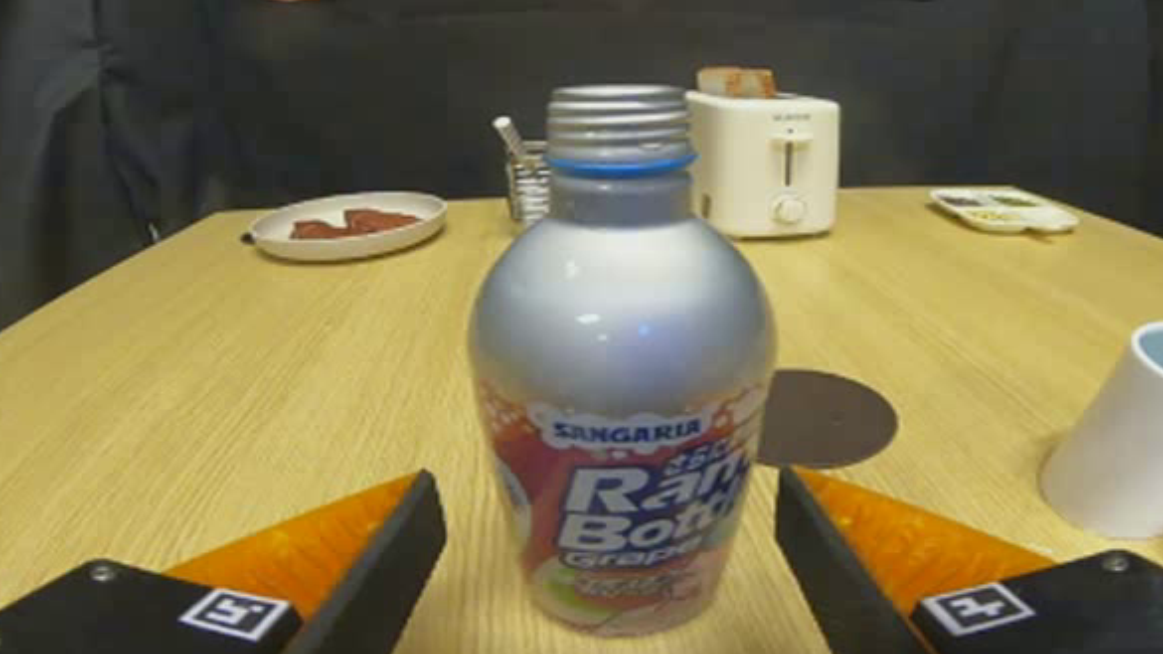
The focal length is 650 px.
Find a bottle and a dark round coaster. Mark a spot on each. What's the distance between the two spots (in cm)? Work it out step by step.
Bottle: at (621, 374), depth ≈ 11.0 cm
Dark round coaster: at (830, 418), depth ≈ 24.3 cm
Difference in the image plane ≈ 10.5 cm
Depth difference = 24.3 - 11.0 = 13.3 cm
Straight-line distance = √(difference in the image plane² + depth difference²) = √(10.5² + 13.3²) = 16.9 cm
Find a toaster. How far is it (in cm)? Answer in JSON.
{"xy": [764, 160], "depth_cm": 51.9}
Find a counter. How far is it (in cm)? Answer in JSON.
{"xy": [197, 394], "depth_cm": 28.4}
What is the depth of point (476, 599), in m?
0.164
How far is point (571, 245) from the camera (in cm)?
11.7
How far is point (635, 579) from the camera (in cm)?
13.2
